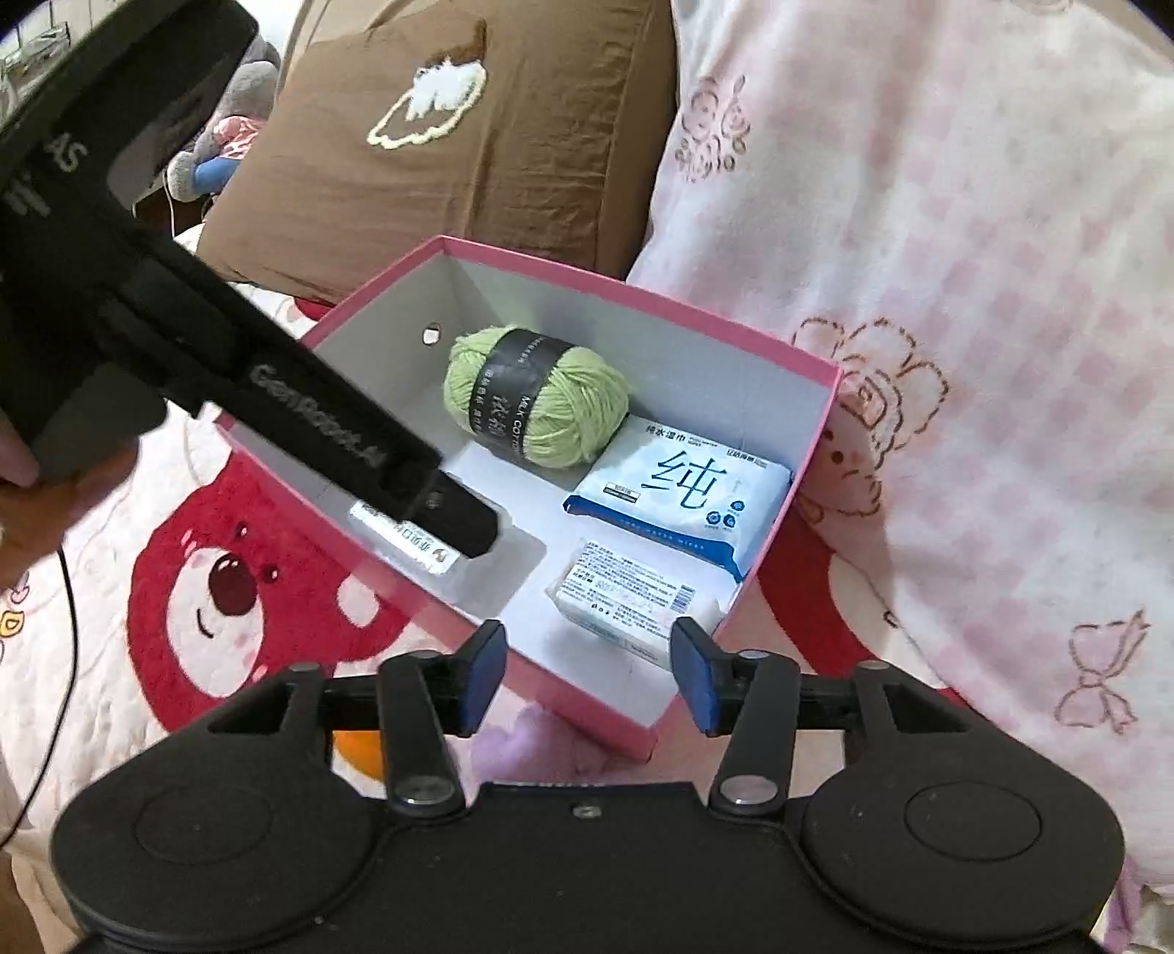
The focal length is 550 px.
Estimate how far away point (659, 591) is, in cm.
28.0
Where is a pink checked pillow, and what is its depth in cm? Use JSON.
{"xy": [935, 194], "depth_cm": 18.3}
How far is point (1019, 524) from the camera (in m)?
0.21
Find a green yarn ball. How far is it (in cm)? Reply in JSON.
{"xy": [580, 405], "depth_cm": 30.9}
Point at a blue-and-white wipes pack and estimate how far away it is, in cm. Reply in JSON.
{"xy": [695, 494], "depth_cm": 30.8}
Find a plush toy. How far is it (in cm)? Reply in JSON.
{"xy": [202, 170], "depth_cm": 75.9}
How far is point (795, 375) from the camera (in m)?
0.27
